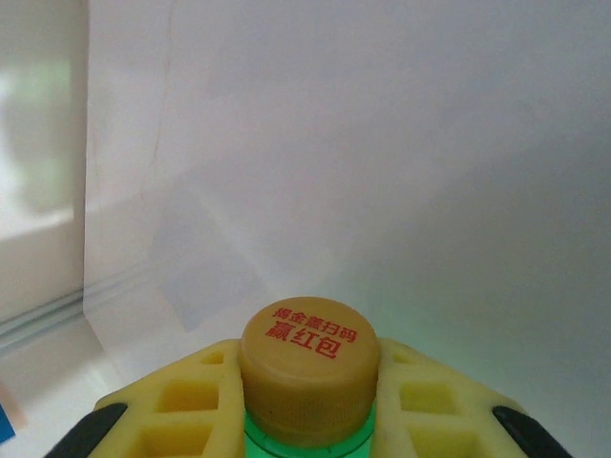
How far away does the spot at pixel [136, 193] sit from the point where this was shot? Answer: Roughly 0.220 metres.
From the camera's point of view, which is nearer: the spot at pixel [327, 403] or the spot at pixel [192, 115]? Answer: The spot at pixel [327, 403].
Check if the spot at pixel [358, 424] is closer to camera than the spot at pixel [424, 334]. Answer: Yes.
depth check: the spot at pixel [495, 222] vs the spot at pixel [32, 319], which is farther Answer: The spot at pixel [32, 319].
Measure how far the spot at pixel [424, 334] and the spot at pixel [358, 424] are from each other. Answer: Roughly 0.037 metres.
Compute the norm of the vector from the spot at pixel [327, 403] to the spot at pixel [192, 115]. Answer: Roughly 0.119 metres.
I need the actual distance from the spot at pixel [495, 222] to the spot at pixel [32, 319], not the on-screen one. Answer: Roughly 0.634 metres.
